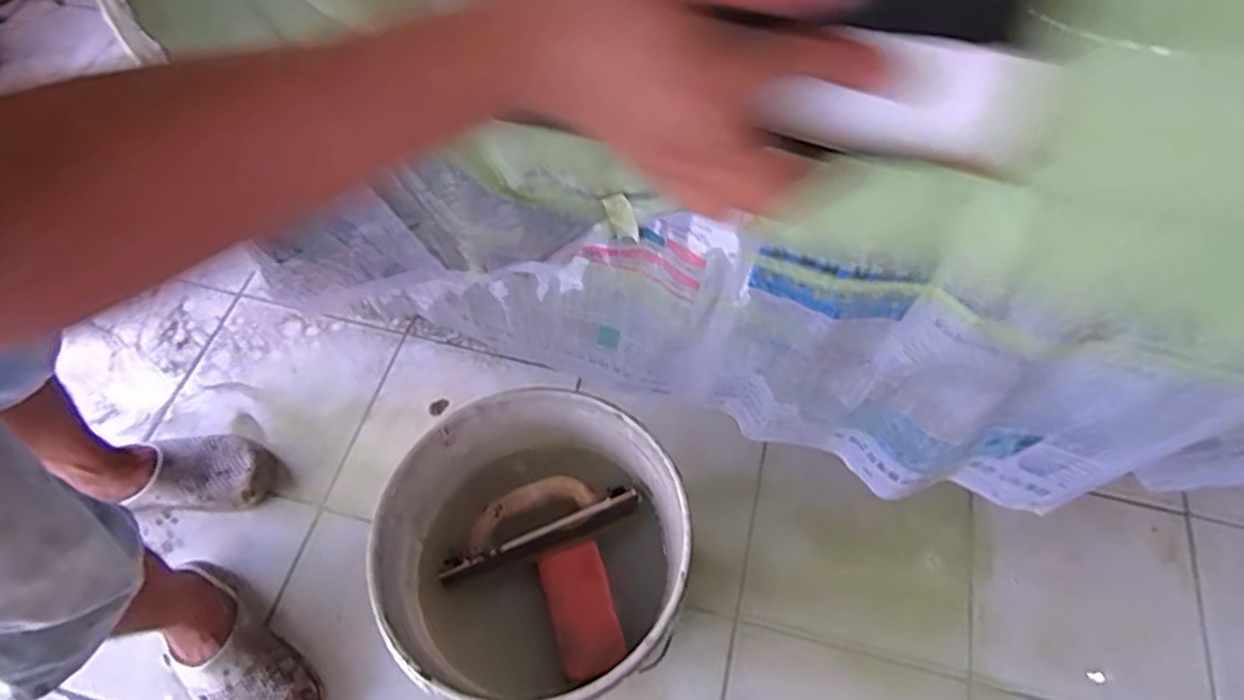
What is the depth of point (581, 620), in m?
0.708
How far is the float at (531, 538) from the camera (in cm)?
77.8
